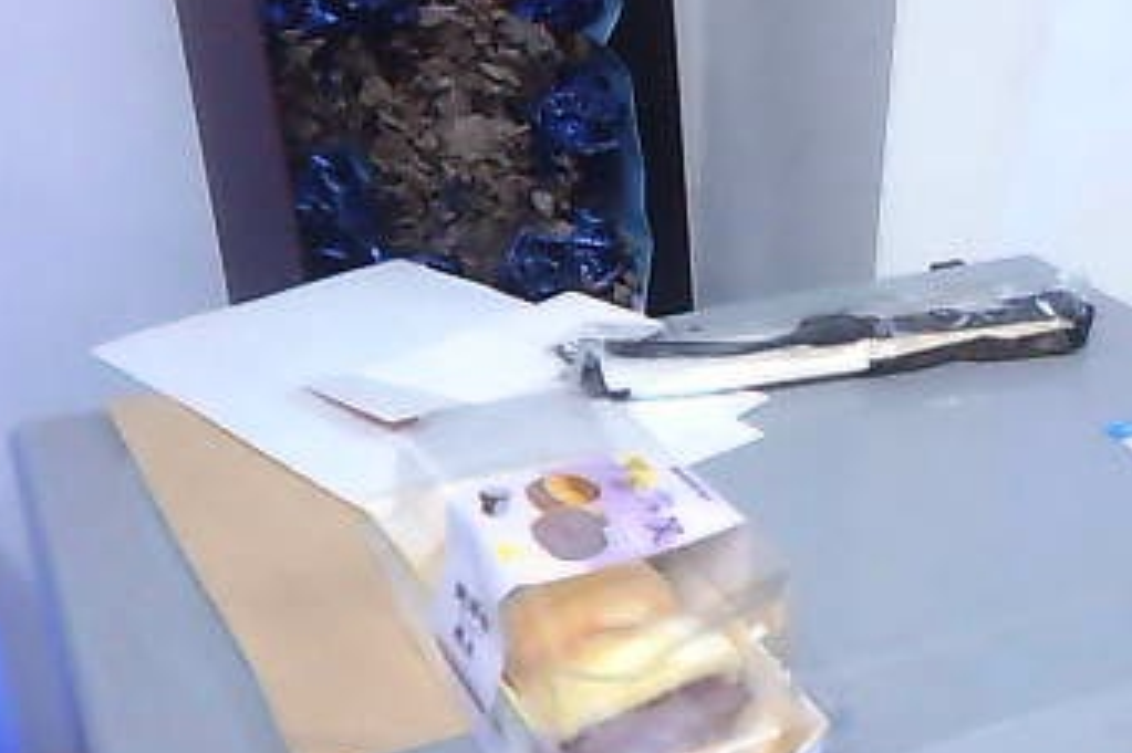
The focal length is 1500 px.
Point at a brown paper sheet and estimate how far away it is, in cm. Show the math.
Position in the image: (293, 565)
Endpoints: (215, 607), (371, 525)
Span in the image = √((371 − 215)² + (607 − 525)²) = 176 px
True span ≈ 5.4 cm
Depth = focal length × true span / span in the image = 1500 × 5.4 / 176 = 46.0 cm
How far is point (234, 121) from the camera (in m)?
0.686
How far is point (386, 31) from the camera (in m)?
0.715
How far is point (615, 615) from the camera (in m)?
0.339
